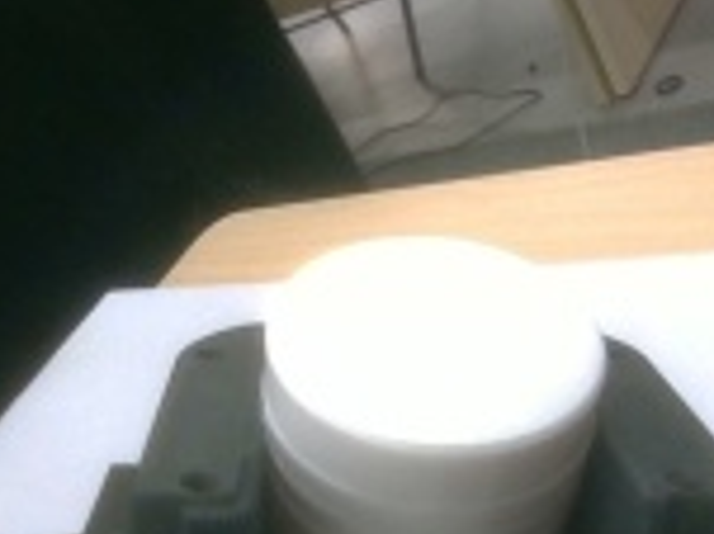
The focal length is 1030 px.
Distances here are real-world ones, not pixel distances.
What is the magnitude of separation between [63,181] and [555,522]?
4.667 ft

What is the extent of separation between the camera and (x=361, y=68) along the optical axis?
262.5 centimetres

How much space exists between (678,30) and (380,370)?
2.05 meters

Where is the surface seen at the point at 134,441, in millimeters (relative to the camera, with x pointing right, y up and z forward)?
(-104, -82, 471)

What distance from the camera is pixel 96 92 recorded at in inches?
58.33

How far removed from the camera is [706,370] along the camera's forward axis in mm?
334

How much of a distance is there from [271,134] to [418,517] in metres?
1.44

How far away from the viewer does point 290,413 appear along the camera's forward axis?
7.9 cm

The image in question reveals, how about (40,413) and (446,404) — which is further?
(40,413)

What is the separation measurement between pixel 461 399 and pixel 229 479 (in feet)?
0.06

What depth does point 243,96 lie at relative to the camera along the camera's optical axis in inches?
57.73

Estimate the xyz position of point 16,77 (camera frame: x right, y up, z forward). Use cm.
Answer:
(-46.3, 25.6, 139.4)

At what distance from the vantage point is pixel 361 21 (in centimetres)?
289.6

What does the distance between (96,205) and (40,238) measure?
106mm

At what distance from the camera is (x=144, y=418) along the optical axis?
48.4cm

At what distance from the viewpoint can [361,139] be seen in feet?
7.48

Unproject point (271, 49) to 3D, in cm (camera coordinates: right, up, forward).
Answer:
(-11.9, 29.7, 143.2)

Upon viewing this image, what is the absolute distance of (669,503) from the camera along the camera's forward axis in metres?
0.07

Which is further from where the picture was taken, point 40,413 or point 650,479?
point 40,413

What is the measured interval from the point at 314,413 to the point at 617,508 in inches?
0.93
